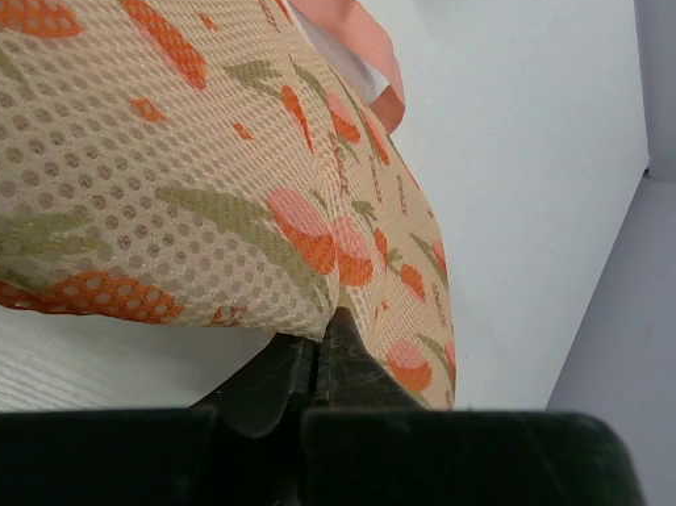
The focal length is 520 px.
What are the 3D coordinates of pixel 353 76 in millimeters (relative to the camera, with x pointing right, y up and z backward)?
(8, 95, -279)

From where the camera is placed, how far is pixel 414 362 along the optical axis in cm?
19.4

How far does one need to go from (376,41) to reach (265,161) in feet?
0.62

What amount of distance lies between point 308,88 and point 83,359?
14.0cm

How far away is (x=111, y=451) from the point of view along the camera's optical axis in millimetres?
32

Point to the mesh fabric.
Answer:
[182, 162]

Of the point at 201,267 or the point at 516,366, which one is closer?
the point at 201,267

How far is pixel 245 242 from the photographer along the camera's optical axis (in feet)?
0.31

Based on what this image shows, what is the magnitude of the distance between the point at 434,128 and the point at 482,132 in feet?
0.21

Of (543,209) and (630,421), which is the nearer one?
(543,209)

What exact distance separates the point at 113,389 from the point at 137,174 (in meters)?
0.17

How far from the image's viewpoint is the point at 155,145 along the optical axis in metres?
0.09

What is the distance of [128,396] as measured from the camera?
0.22 metres

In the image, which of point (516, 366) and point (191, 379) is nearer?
point (191, 379)

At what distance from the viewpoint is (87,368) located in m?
0.21

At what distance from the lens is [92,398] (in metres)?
0.21

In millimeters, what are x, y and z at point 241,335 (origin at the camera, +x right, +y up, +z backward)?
(-49, -42, -262)

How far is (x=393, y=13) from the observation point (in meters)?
0.29
